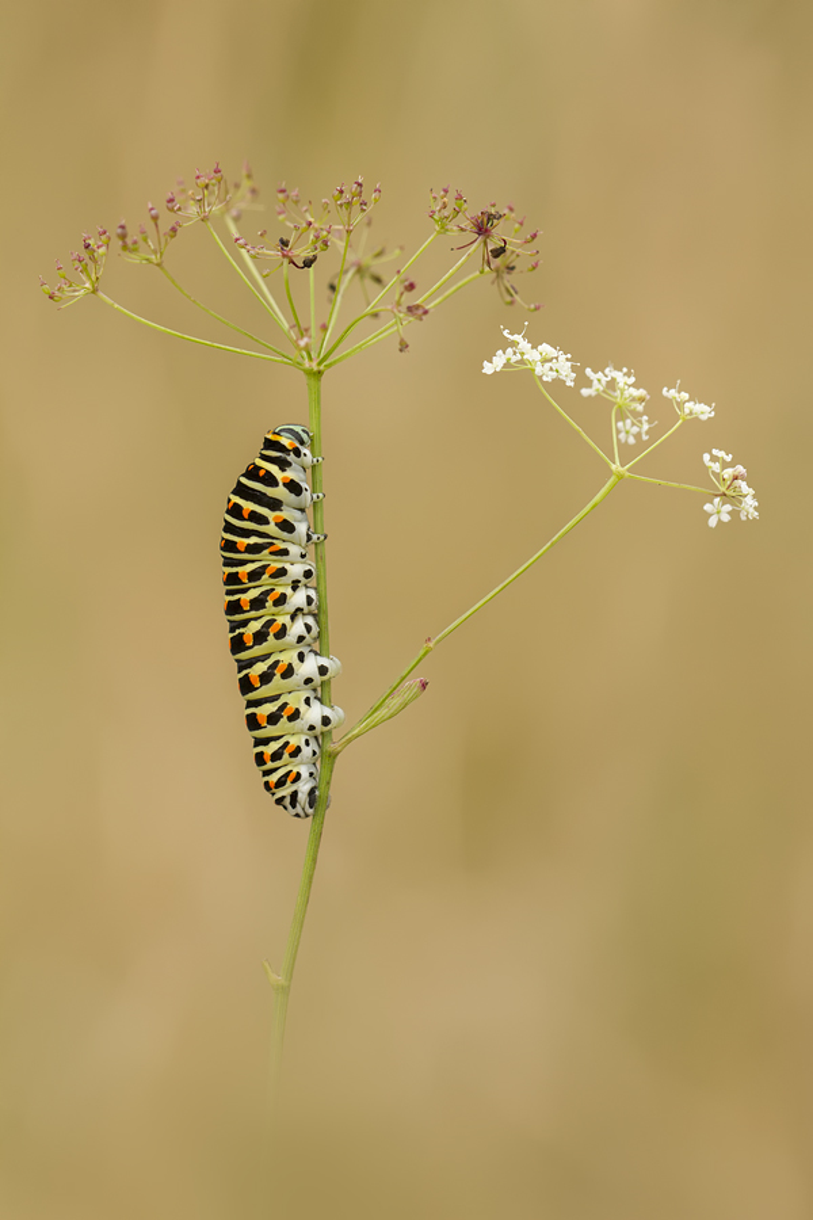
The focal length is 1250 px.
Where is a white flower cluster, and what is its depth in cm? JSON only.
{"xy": [533, 359], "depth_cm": 13.3}
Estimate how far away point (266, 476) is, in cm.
14.6
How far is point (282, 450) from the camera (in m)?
0.147
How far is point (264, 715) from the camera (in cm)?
14.9
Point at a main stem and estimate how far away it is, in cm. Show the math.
Pixel: (329, 762)
Edge pixels: (275, 1093), (319, 377)
Size in pixels = √((319 - 275)² + (1093 - 377)²) = 717 px
Physical size ≈ 7.2 cm
Distance = focal length × physical size / size in pixels = 1250 × 7.2 / 717 = 12.6 cm
